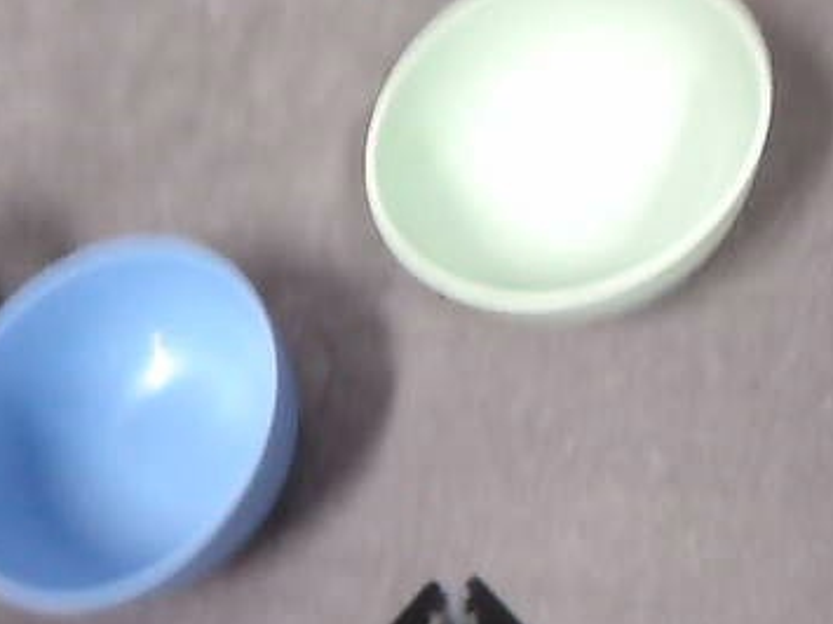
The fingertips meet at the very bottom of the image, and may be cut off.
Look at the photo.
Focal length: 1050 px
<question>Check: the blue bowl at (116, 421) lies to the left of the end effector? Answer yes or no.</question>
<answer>Yes.</answer>
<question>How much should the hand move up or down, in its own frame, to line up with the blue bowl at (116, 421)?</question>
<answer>Down 90 mm.</answer>
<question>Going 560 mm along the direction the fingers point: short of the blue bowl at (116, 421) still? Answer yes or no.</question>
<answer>No.</answer>
